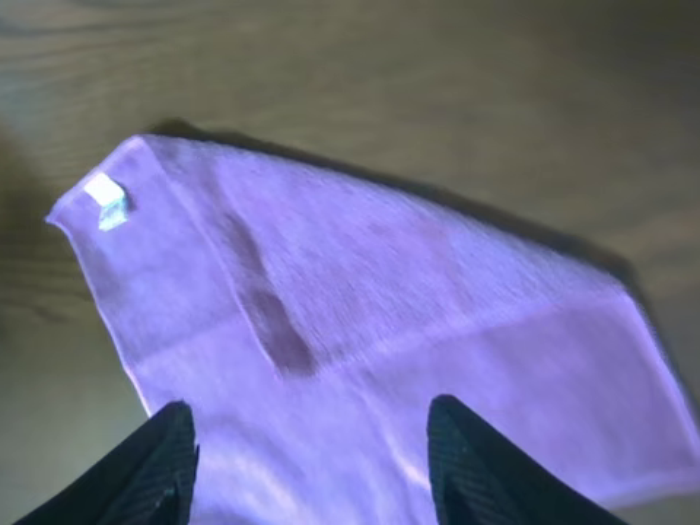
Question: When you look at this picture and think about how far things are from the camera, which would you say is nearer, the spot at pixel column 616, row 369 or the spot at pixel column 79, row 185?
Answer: The closer one is the spot at pixel column 616, row 369.

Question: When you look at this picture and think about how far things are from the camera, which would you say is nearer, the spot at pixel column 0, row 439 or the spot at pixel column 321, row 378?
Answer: The closer one is the spot at pixel column 321, row 378.

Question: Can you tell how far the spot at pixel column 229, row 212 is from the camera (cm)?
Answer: About 28.4 centimetres.

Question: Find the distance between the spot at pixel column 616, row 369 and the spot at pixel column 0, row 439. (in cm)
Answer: It's about 43.0 centimetres.

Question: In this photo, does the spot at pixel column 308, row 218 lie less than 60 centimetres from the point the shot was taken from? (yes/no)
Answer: Yes.

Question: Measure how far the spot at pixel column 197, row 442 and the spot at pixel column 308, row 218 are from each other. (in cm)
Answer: Close to 16.7 centimetres.

